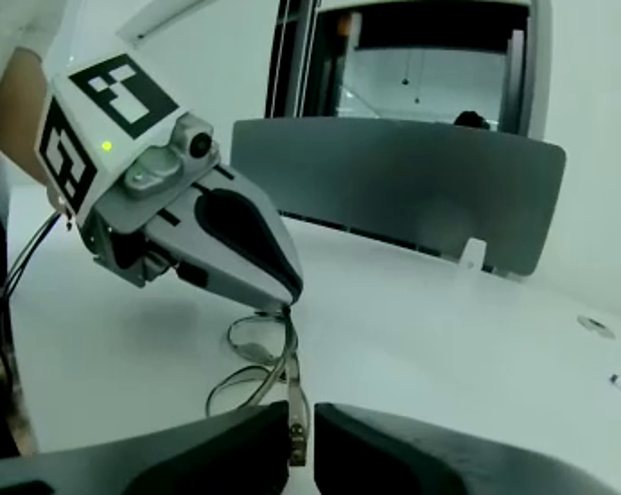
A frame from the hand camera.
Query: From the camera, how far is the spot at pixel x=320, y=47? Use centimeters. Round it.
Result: 95 cm.
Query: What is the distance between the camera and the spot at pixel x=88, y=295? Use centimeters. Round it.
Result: 22 cm.
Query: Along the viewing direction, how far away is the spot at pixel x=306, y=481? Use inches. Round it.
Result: 4 in.
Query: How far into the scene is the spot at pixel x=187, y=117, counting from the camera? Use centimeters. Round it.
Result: 16 cm.
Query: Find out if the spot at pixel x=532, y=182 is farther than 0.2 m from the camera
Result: Yes.
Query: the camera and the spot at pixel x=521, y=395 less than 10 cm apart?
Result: No.
